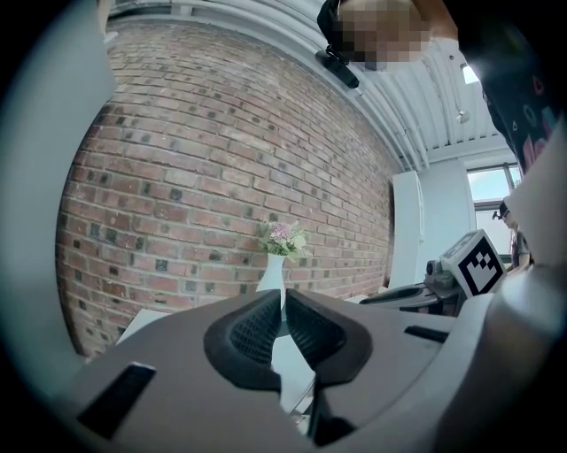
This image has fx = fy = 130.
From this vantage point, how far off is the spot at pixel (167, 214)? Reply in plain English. The distance between the camera and the spot at pixel (167, 214) comes out to 36.2 centimetres.
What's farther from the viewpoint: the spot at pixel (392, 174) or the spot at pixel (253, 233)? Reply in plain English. As for the spot at pixel (392, 174) and the spot at pixel (253, 233), the farther away is the spot at pixel (392, 174).
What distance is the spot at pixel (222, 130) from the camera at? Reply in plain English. The depth at the spot at pixel (222, 130) is 45.3 centimetres.
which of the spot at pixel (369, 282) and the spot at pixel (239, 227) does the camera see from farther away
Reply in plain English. Checking the spot at pixel (369, 282) against the spot at pixel (239, 227), the farther from the camera turns out to be the spot at pixel (369, 282).
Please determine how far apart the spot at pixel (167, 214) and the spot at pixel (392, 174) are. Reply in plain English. A straight line from the spot at pixel (167, 214) to the spot at pixel (392, 174) would be 224.4 centimetres long.
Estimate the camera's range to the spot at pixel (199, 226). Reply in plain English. The z-distance from the camera to the spot at pixel (199, 226) is 41.6 centimetres.
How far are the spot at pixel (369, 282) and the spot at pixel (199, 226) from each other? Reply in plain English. distance from the spot at pixel (369, 282) to the spot at pixel (199, 226) is roughly 132.0 centimetres
